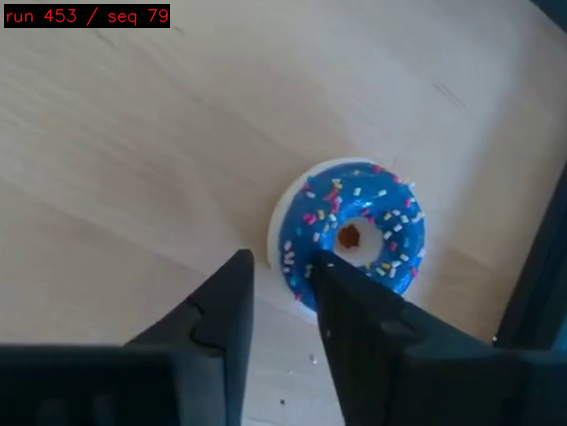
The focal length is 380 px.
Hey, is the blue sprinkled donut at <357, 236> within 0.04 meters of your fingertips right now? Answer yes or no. yes
